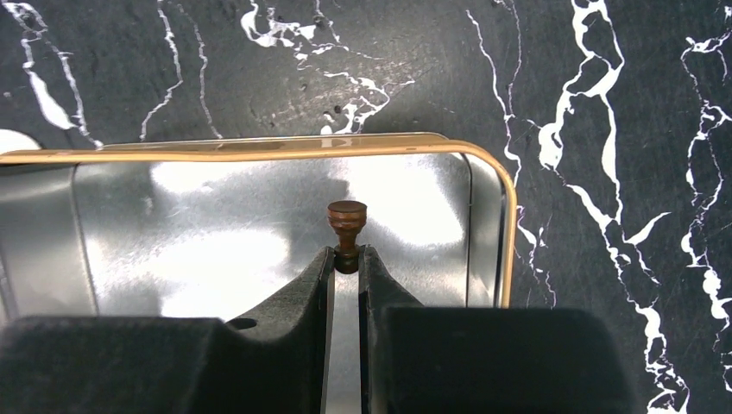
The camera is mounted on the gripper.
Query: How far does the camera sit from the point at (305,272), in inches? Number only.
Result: 4.4
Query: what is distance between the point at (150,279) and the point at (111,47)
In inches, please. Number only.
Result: 4.1
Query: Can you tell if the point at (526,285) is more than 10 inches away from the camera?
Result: no
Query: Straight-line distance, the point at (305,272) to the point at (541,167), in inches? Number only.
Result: 4.8
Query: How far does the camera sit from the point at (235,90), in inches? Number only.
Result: 6.4
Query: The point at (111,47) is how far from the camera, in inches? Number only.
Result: 6.3
